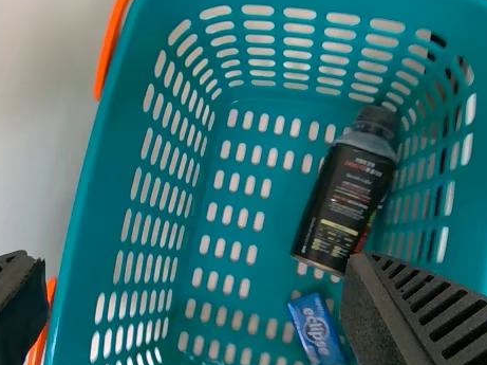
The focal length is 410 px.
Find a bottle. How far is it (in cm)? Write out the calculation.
Location: (348, 195)
Edges: (313, 264), (388, 108)
Span in pixels = sqrt((388 - 313)^2 + (264 - 108)^2) = 173 px
Real span: about 16.4 cm
Distance = focal length * real span / span in pixels = 410 * 16.4 / 173 = 38.9 cm
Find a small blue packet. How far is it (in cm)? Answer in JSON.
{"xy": [317, 331], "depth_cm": 41.3}
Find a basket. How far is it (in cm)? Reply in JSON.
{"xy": [80, 266], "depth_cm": 27.8}
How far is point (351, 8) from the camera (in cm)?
31.0
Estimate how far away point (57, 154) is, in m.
0.384
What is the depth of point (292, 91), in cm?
44.5
